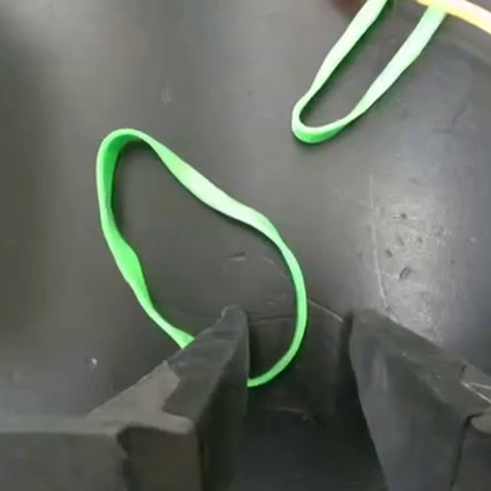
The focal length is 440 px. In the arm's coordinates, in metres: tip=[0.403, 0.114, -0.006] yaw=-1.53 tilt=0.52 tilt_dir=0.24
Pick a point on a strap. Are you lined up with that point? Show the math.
Strap: at (201, 188)
Spot straight below the gripper: (302, 326)
Offset right in the image ≈ -0.024 m
Offset up in the image ≈ 0.034 m
Image right, in the arm's axes = (cos(yaw), sin(yaw)) = (cos(-1.53), sin(-1.53)) = (0.041, -0.999)
Image up, in the arm's axes = (-sin(yaw), cos(yaw)) = (0.999, 0.041)
Move = offset right · image right + offset up · image up = -0.024 · (0.041, -0.999) + 0.034 · (0.999, 0.041) = (0.033, 0.025) m
Goal = tip + move = (0.403, 0.114) + (0.033, 0.025) = (0.436, 0.139) m
Distance to move = √(0.033² + 0.025²) = 0.041 m
Lined up (within 0.02 m)? 0.041 ≥ 0.02, so no
